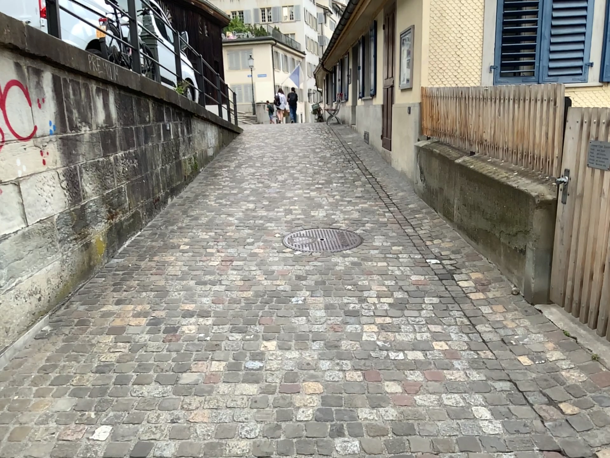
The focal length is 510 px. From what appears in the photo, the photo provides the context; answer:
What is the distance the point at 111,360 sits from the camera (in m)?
2.69

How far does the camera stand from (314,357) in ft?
8.82

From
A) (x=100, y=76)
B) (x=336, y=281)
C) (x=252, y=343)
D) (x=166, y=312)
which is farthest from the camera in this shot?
(x=100, y=76)

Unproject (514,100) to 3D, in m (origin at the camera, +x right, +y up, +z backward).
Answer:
(1.48, 0.89, -3.52)

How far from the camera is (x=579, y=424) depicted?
7.05 feet

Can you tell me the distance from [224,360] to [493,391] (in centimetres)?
133

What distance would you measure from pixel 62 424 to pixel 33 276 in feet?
3.61

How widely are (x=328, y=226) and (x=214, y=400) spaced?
2.86m

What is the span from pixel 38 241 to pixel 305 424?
1.95 metres

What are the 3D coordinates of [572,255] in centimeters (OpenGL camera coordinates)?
(157, -15, -294)

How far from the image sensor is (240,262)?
4059 mm

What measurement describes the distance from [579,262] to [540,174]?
2.15 feet

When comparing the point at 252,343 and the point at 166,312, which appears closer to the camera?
the point at 252,343

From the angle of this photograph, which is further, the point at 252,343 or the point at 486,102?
the point at 486,102

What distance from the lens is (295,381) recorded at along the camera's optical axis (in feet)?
8.14

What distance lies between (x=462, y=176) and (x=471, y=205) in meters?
0.31

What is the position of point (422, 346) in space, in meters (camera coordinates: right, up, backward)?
(0.67, -0.64, -2.79)

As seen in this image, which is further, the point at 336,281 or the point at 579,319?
the point at 336,281

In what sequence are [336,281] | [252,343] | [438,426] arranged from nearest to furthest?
[438,426] → [252,343] → [336,281]

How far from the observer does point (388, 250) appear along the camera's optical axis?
14.1 ft

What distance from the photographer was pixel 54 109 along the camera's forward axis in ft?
10.7

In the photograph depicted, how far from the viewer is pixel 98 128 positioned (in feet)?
13.1

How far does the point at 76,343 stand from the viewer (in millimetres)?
2861
